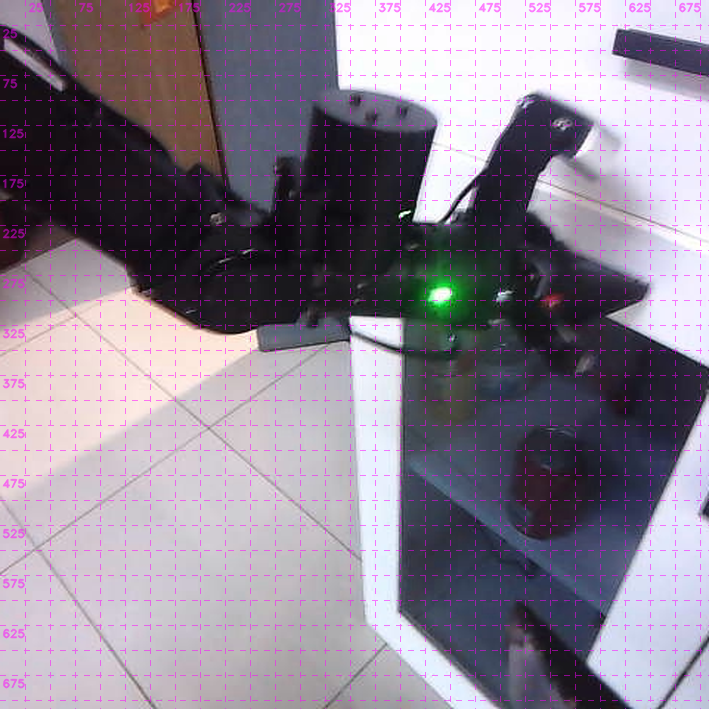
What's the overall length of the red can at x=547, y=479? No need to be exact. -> 117 mm
